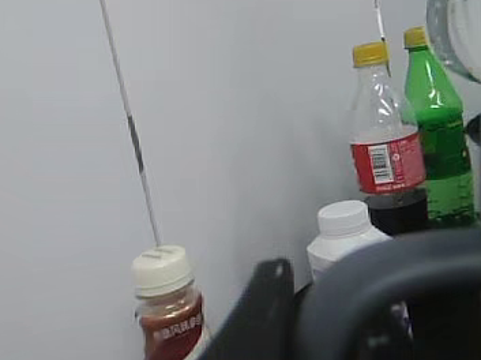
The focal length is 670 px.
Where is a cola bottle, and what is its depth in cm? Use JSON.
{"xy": [389, 156], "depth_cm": 57.4}
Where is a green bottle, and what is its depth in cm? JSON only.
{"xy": [438, 128], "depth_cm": 64.1}
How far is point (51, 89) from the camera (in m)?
0.491
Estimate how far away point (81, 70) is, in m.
0.511
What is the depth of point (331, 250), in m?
0.502
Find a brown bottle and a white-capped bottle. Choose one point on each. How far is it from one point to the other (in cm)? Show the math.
Brown bottle: at (168, 319), depth ≈ 35.5 cm
White-capped bottle: at (342, 237), depth ≈ 50.3 cm
Gap across the image ≈ 10.4 cm
Depth gap = 50.3 - 35.5 = 14.8 cm
Total distance = √(gap across the image² + depth gap²) = √(10.4² + 14.8²) = 18.1 cm
